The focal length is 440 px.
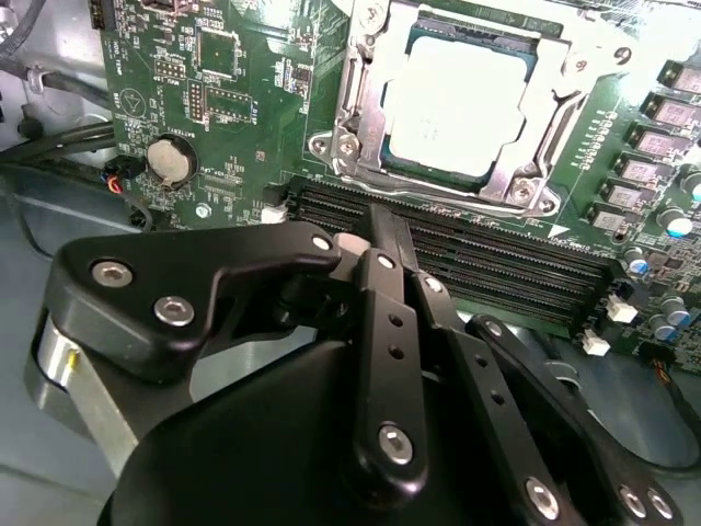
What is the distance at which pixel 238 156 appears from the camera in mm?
191

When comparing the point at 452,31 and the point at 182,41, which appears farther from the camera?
the point at 182,41

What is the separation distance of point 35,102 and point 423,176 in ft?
0.652

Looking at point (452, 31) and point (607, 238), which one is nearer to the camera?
point (452, 31)

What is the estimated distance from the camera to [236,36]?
163mm

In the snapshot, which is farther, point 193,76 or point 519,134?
point 193,76

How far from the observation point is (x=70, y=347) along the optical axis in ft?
0.236

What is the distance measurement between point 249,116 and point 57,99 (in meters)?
0.112

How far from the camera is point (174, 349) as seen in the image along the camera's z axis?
69 millimetres

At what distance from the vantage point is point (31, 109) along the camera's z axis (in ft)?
0.721

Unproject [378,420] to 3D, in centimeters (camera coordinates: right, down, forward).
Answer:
(0.5, 2.5, 6.7)

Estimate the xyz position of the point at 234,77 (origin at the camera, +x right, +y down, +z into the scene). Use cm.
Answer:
(-4.5, -7.2, 17.2)

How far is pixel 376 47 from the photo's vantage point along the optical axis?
0.487ft

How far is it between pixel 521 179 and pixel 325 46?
0.289 feet

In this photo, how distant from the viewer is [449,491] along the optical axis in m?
0.069

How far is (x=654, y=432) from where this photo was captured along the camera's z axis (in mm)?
172

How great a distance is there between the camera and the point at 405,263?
5.21 inches

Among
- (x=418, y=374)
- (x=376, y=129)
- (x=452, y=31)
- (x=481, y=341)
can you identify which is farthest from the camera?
(x=376, y=129)

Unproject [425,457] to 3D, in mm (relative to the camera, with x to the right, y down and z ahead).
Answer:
(11, 30, 65)

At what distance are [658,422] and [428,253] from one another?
11.7 centimetres

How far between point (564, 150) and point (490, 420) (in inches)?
4.73

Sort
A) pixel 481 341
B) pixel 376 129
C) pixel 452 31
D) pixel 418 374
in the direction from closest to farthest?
1. pixel 418 374
2. pixel 481 341
3. pixel 452 31
4. pixel 376 129

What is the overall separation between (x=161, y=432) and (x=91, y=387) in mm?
19
